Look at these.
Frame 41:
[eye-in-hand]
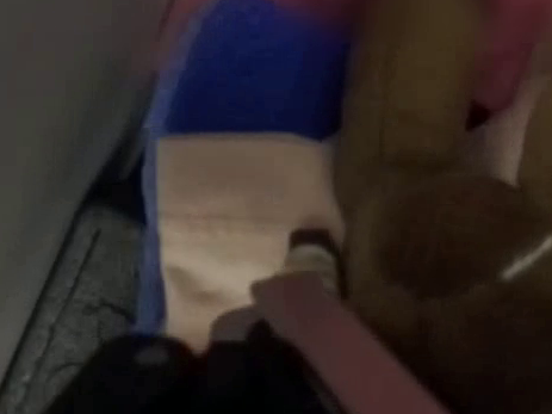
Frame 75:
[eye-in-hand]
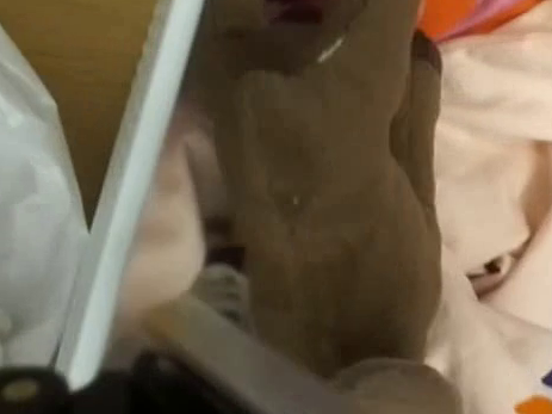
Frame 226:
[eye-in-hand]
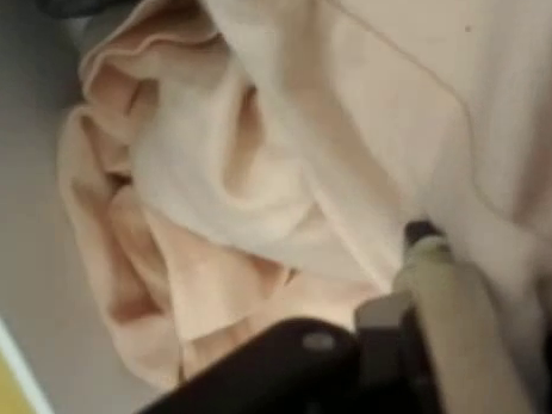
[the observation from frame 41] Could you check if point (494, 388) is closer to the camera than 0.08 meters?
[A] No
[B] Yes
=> A
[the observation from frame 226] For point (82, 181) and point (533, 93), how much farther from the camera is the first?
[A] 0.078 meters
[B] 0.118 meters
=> B
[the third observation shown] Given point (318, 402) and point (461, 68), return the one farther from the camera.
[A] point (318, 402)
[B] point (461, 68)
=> B
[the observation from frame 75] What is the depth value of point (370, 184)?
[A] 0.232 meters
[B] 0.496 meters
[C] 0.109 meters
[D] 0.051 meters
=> A
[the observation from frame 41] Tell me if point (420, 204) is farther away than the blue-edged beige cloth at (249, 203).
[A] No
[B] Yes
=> A
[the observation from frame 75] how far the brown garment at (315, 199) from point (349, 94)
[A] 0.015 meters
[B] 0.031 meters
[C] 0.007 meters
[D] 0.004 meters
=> B
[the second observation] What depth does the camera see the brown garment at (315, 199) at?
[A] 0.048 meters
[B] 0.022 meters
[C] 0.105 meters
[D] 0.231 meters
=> D
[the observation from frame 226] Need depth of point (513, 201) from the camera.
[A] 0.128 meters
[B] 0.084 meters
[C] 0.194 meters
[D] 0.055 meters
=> A
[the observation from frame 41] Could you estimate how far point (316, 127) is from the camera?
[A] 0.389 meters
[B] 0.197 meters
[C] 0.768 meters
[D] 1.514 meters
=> B
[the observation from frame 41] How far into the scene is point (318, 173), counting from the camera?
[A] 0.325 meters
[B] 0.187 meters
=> B
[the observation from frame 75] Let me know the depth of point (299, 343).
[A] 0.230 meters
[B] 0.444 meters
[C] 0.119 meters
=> A
